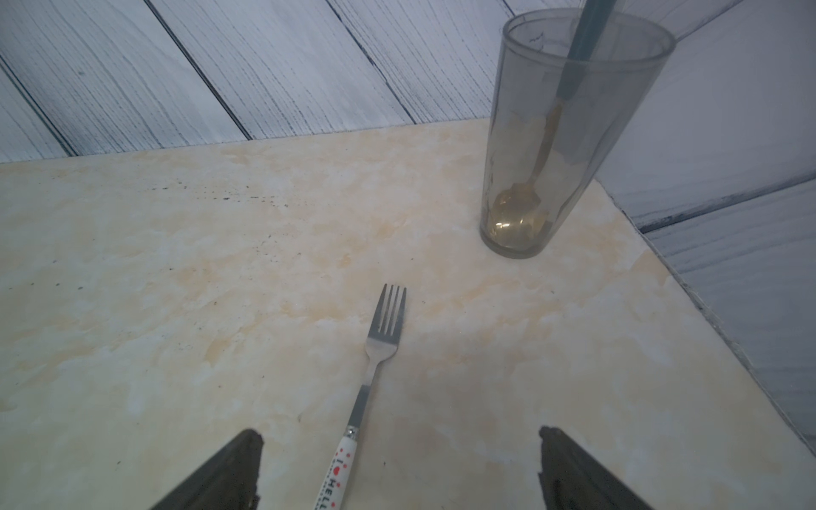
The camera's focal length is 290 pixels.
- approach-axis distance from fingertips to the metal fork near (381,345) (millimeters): 92
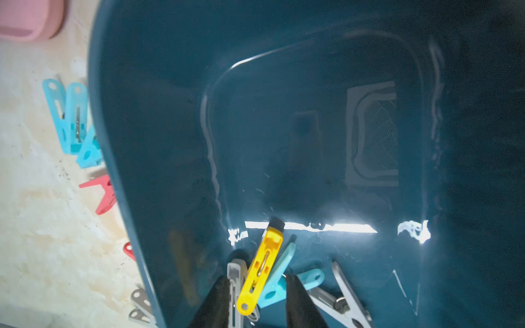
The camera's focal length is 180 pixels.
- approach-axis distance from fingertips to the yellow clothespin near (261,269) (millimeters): 25
